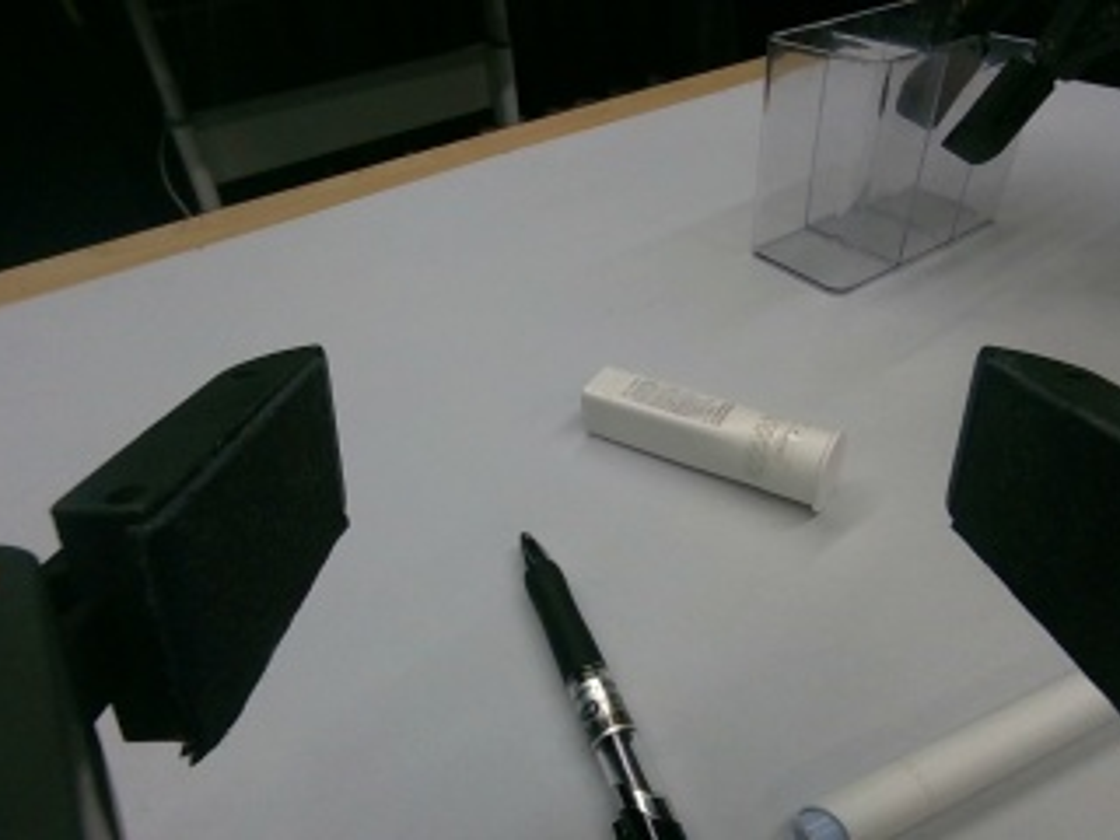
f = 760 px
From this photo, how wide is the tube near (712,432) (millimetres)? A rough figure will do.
24
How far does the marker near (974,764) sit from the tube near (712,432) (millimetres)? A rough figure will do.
116
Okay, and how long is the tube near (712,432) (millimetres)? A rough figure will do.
89
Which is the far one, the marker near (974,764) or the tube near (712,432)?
tube
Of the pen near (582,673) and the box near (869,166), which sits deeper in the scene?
box
